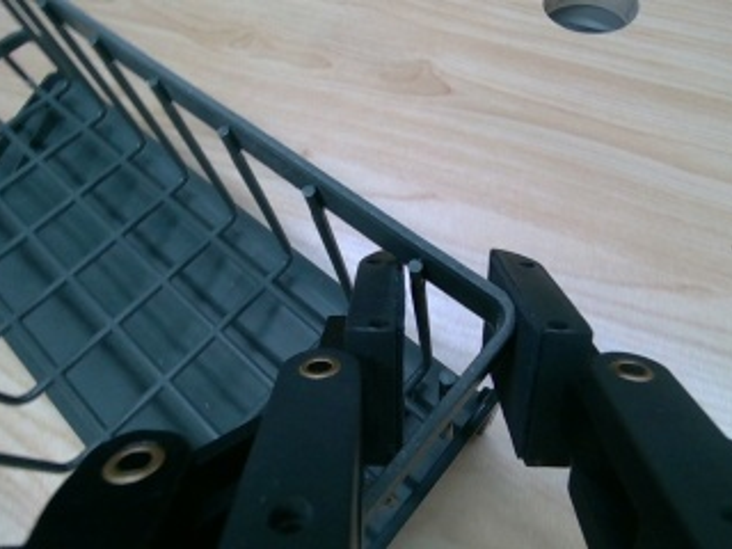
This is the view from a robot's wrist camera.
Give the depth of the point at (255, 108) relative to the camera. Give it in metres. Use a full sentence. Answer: Relative to the camera, the point at (255, 108) sits at a depth of 0.255 metres.
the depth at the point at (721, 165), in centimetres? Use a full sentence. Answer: From the viewpoint of this photo, the point at (721, 165) is 20.0 centimetres away.
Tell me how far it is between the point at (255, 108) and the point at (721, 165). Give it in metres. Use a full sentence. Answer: The distance separating the point at (255, 108) and the point at (721, 165) is roughly 0.218 metres.
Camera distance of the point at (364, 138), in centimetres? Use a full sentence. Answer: The distance from the camera to the point at (364, 138) is 23.5 centimetres.
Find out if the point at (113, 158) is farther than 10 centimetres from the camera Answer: Yes.
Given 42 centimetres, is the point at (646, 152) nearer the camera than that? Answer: Yes.
